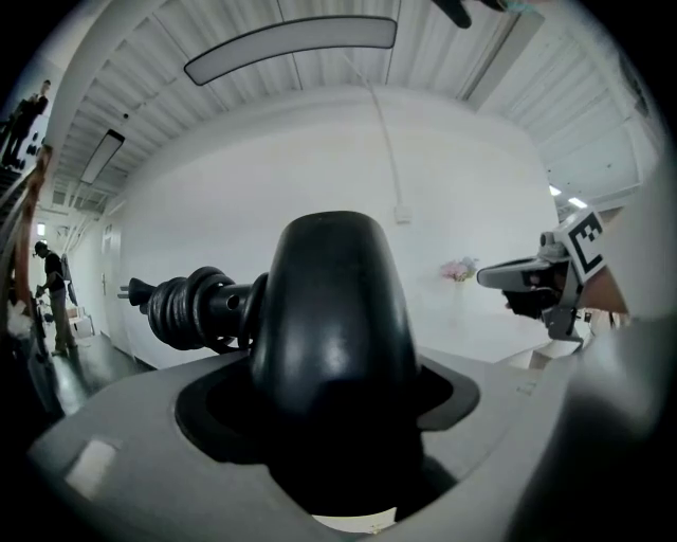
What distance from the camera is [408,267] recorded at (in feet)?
2.802

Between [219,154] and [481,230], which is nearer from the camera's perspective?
[481,230]

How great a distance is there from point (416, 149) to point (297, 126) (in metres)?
0.858

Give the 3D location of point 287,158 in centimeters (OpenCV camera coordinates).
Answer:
(-32.6, -74.4, 92.7)

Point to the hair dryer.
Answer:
(332, 348)

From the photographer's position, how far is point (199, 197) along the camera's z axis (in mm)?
985

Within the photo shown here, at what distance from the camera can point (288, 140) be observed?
3.054 ft

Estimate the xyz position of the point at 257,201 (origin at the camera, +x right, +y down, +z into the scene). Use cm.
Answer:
(-50.9, -43.7, 93.7)

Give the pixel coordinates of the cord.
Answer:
[195, 310]

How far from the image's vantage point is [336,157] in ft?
2.954

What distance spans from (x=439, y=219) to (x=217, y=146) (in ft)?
5.969

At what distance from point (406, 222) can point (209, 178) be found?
1492 millimetres

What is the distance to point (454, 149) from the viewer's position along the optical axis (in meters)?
0.839

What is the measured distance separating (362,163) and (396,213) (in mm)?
386

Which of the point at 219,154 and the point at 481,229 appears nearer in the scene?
the point at 481,229

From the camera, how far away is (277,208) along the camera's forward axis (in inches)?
36.37

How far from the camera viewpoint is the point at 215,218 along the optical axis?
964 millimetres

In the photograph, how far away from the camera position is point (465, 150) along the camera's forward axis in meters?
0.831
